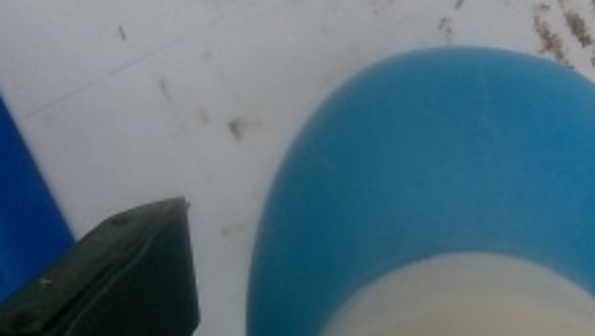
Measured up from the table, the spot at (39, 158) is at 0.0 cm.
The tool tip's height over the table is 11.4 cm.
